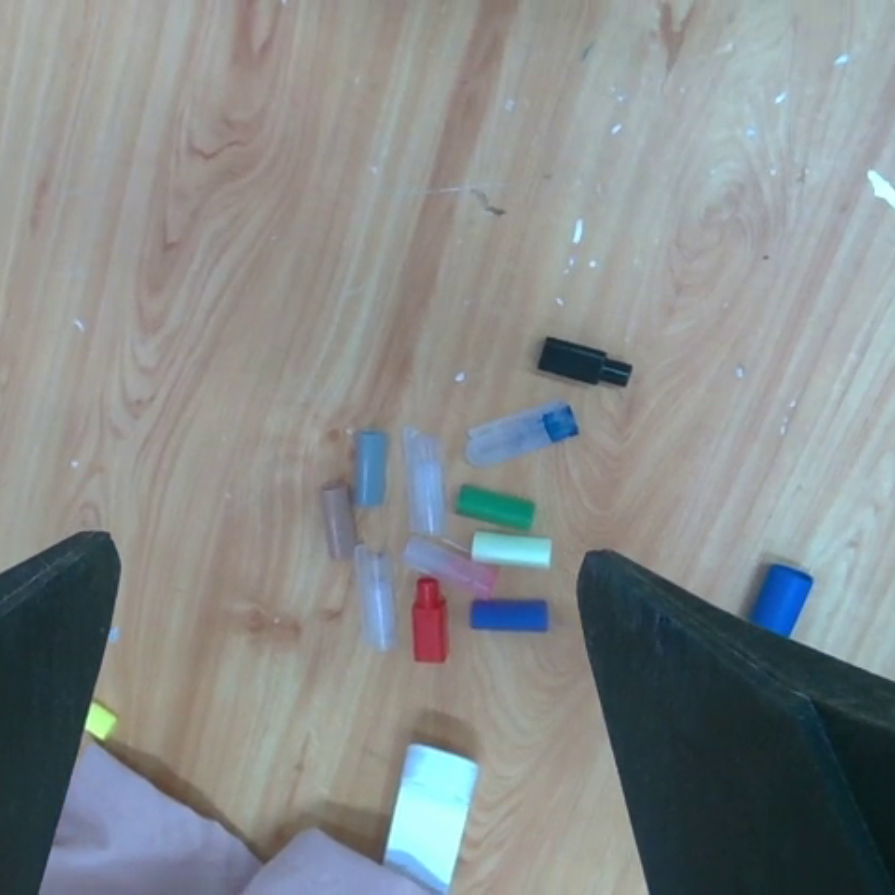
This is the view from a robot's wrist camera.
**What's the spacing between the jaw tips and the black cap at x=577, y=362? A rough figure will do.**
Around 0.18 meters

**I want to know the distance between the gripper fingertips and the blue cap at x=784, y=592. A rough figure will do.**
Around 0.21 meters

